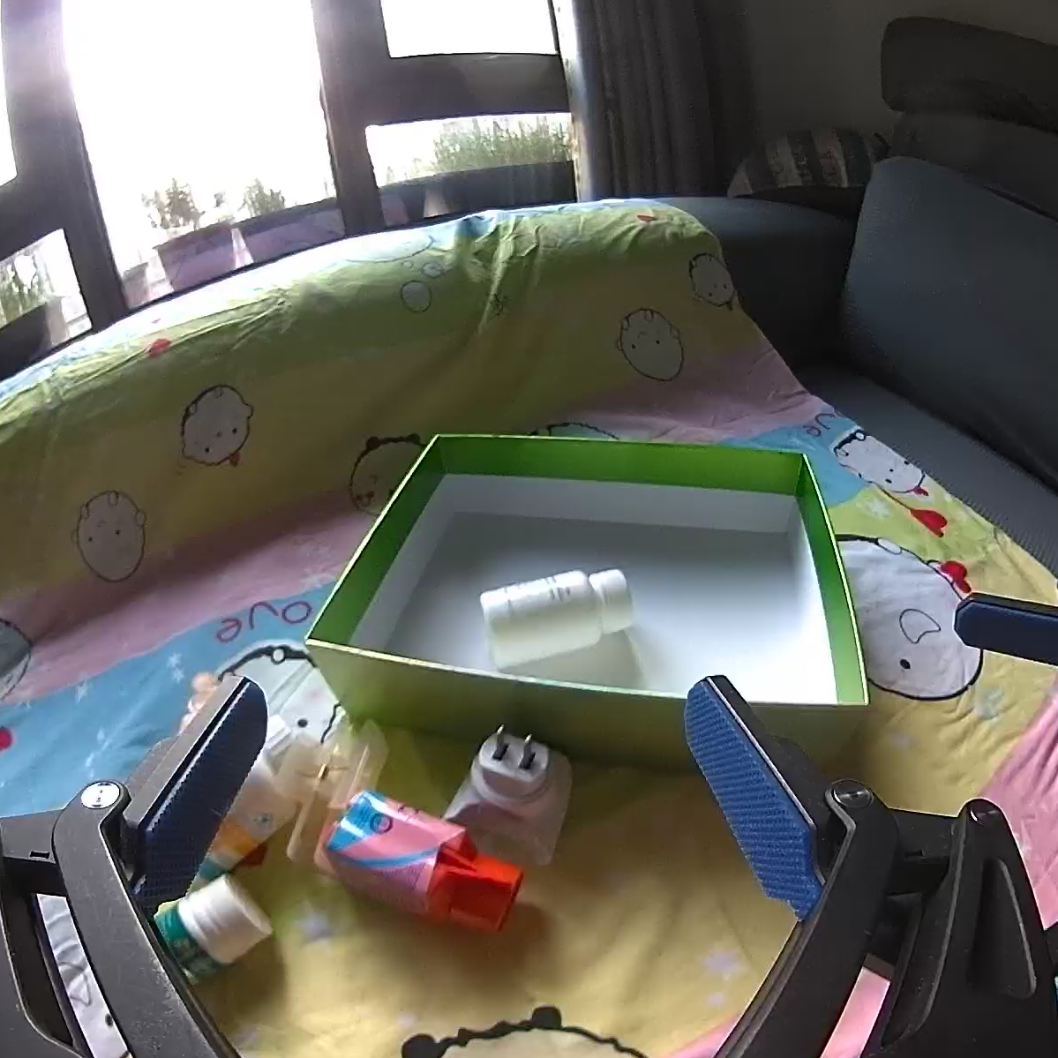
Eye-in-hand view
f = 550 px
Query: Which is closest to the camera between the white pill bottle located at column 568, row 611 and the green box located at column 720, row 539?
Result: the white pill bottle
